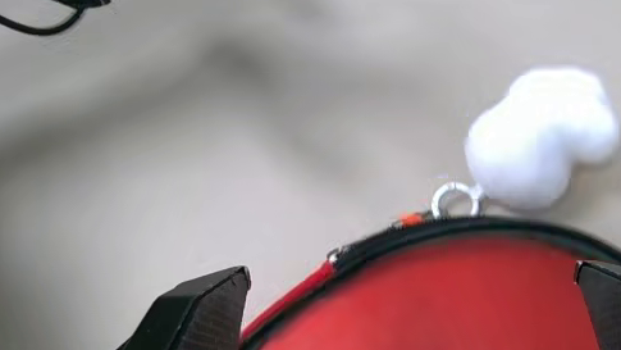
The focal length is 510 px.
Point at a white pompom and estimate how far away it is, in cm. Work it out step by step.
Pixel: (555, 123)
Opposite edges: (508, 94), (570, 174)
Apparent size = √((570 − 508)² + (174 − 94)²) = 101 px
Physical size ≈ 4.5 cm
Distance = focal length × physical size ÷ apparent size = 510 × 4.5 ÷ 101 = 22.7 cm
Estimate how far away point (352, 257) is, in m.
0.218
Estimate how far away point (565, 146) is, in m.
0.219
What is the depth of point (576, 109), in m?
0.215
